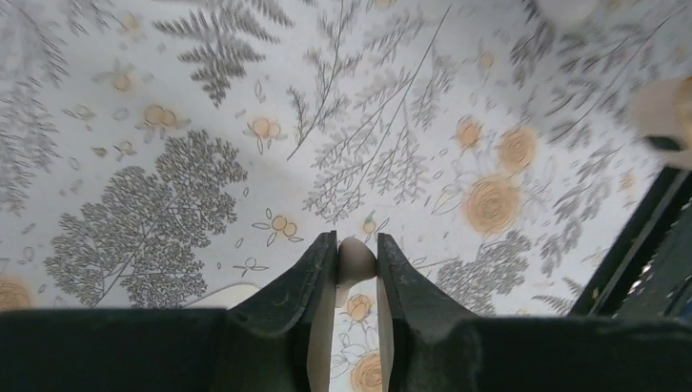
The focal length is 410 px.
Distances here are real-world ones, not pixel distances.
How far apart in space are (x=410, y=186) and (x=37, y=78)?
222 mm

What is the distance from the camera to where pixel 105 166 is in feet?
0.784

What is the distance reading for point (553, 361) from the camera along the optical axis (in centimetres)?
3.1

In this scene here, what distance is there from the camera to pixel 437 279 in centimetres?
28.9

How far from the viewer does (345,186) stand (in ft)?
0.867

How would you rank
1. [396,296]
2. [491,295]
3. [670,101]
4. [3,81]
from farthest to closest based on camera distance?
[491,295]
[3,81]
[670,101]
[396,296]

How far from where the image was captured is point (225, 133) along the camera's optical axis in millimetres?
246

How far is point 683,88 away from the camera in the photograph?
0.174 meters

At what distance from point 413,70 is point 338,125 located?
5.9 centimetres

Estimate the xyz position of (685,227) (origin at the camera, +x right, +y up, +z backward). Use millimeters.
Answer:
(271, -25, -314)

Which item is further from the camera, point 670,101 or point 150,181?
point 150,181

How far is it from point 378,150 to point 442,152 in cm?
4.4

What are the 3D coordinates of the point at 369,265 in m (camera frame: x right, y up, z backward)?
(0.008, -0.024, -0.142)

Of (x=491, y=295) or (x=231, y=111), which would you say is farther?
(x=491, y=295)

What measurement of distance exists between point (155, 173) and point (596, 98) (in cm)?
29.6

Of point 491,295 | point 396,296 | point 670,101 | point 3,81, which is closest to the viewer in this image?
point 396,296

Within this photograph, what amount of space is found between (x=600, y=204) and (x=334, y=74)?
219 mm

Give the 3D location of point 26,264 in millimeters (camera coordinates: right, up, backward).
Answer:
(-186, -40, -244)

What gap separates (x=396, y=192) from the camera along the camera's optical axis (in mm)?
270

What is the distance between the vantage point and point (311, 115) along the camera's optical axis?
25.2 cm

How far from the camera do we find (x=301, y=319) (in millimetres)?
73

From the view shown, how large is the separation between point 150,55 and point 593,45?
0.283m

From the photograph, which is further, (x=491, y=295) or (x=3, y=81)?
(x=491, y=295)
